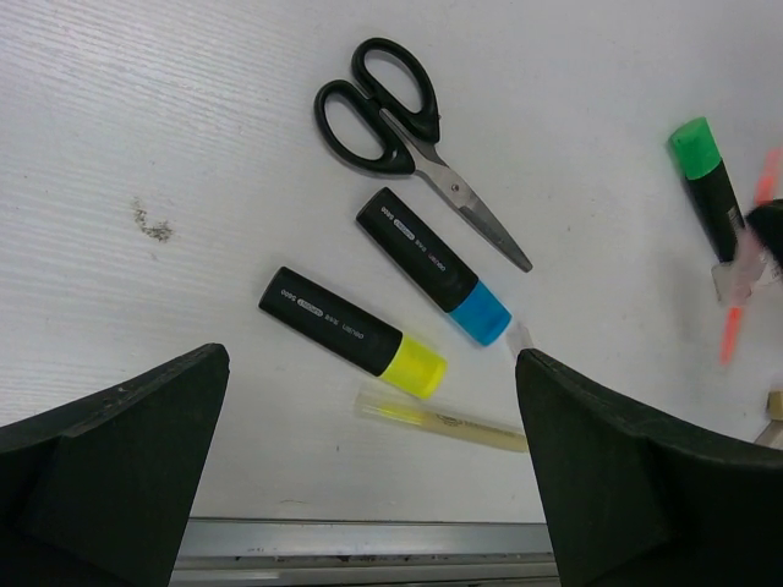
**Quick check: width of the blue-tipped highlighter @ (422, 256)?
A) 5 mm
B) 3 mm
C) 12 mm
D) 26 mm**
D)

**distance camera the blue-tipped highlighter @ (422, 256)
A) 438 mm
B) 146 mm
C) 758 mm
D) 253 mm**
D)

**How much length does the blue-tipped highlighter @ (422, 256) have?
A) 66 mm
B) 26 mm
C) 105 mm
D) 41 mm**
C)

